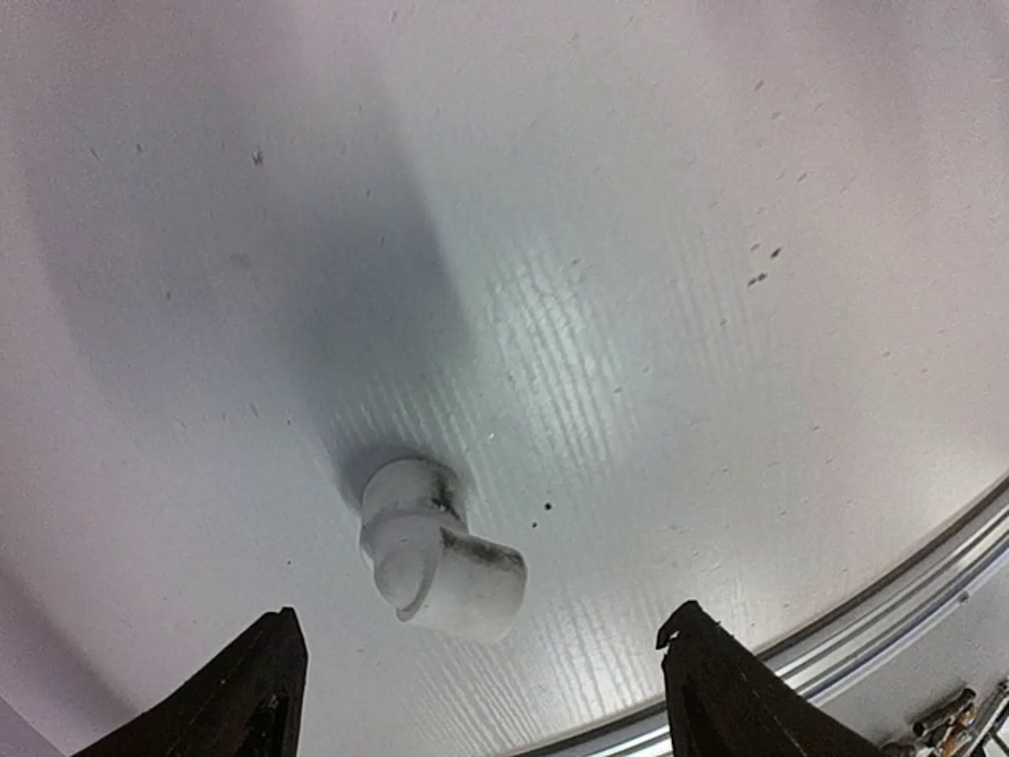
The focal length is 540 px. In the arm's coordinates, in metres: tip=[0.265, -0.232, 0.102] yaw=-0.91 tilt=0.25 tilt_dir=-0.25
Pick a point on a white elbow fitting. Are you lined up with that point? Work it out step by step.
White elbow fitting: at (434, 552)
Where the gripper would land: (437, 434)
Error right in the image: about -0.006 m
Error up in the image: about -0.017 m
Image right, in the arm's axes = (cos(yaw), sin(yaw)) = (cos(-0.91), sin(-0.91)) = (0.614, -0.790)
Image up, in the arm's axes = (-sin(yaw), cos(yaw)) = (0.790, 0.614)
Move = error right * image right + error up * image up = -0.006 * (0.614, -0.790) + (-0.017) * (0.790, 0.614) = (-0.017, -0.006) m
Target = tip + move = (0.265, -0.232) + (-0.017, -0.006) = (0.248, -0.238) m
Length of the move = sqrt((-0.017)^2 + (-0.006)^2) = 0.018 m
Lined up (within 0.02 m)? 0.018 < 0.02, so yes
